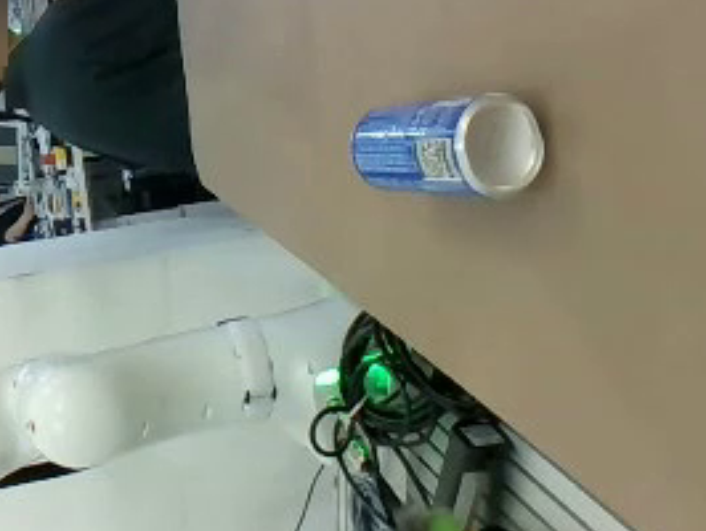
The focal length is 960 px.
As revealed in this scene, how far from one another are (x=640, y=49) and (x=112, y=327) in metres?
1.608

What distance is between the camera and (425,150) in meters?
0.496

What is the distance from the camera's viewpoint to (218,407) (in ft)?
3.186

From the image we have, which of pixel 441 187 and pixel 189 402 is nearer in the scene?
pixel 441 187

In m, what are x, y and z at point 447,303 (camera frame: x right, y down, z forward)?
(0.061, 0.024, 0.617)

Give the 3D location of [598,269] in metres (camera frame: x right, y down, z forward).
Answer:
(0.121, 0.002, 0.463)

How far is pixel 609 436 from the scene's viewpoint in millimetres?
475

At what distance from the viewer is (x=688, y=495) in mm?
422

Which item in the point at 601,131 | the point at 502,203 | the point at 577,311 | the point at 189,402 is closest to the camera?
the point at 601,131

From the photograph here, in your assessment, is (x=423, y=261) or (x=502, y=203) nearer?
(x=502, y=203)

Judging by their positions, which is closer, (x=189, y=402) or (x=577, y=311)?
(x=577, y=311)

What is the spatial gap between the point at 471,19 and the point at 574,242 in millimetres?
141

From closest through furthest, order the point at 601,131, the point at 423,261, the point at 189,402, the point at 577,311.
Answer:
the point at 601,131 → the point at 577,311 → the point at 423,261 → the point at 189,402

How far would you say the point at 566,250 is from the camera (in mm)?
486

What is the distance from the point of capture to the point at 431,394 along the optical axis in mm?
920

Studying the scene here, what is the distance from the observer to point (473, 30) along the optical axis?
0.525 meters

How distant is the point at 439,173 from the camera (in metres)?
0.490

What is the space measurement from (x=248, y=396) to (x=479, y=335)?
1.470 feet

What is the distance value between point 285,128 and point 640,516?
1.595ft

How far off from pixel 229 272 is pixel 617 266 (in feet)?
5.075

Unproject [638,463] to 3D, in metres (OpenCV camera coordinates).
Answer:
(0.143, 0.095, 0.454)

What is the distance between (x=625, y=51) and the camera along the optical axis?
414 millimetres

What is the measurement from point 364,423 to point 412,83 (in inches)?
18.00
